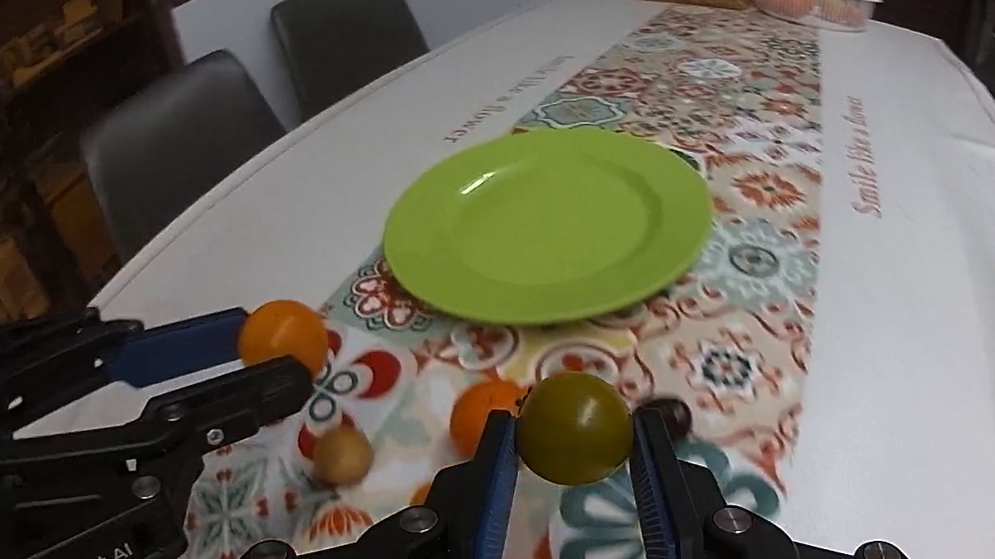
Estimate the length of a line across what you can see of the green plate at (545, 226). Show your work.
Actual span ≈ 21.2 cm
Opposite edges: (384, 232), (709, 221)
Apparent span = √((709 - 384)² + (232 - 221)²) = 325 px
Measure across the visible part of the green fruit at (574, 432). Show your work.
Actual span ≈ 2.7 cm
Opposite edges: (574, 372), (574, 485)
Apparent span = 485 - 372 = 113 px
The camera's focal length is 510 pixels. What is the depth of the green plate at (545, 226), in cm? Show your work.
Distance from the camera = focal length · actual span / apparent span = 510 · 21.2 / 325 = 33.3 cm
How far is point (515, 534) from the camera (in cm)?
19.3
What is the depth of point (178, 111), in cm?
65.7
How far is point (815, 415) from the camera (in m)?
0.22
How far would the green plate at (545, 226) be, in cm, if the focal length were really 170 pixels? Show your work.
Distance from the camera = focal length · actual span / apparent span = 170 · 21.2 / 325 = 11.1 cm
